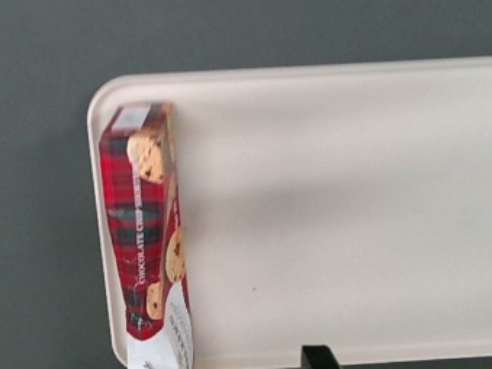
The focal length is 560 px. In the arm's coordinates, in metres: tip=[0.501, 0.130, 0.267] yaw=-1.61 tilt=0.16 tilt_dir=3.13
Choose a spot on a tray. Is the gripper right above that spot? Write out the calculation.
Tray: pixel (375, 211)
Spot straight below the gripper: (149, 162)
Offset right in the image ≈ 0.176 m
Offset up in the image ≈ -0.078 m
Image right, in the arm's axes = (cos(yaw), sin(yaw)) = (cos(-1.61), sin(-1.61)) = (-0.039, -0.999)
Image up, in the arm's axes = (-sin(yaw), cos(yaw)) = (0.999, -0.039)
Move = offset right × image right + offset up × image up = 0.176 × (-0.039, -0.999) + (-0.078) × (0.999, -0.039) = (-0.085, -0.173) m
Goal = tip + move = (0.501, 0.130) + (-0.085, -0.173) = (0.416, -0.043) m
Length of the move = √((-0.085)² + (-0.173)²) = 0.193 m
Lined up (within 0.02 m)? 0.193 ≥ 0.02, so no
